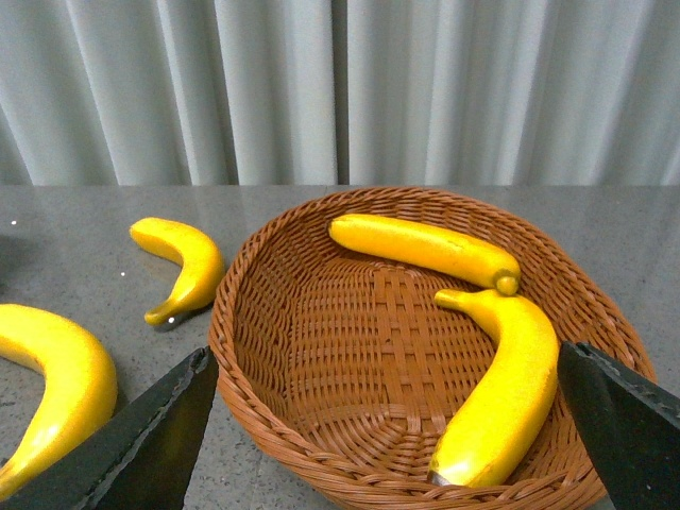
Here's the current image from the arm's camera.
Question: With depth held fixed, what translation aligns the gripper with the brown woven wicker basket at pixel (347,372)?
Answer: Left: 0.1 in / down: 5.7 in.

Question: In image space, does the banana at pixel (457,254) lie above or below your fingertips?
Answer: Above.

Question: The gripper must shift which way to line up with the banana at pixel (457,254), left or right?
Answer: Right.

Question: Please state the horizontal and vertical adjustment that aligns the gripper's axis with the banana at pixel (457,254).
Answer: Right: 3.6 in / down: 4.3 in.

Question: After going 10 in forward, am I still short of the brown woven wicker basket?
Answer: No.

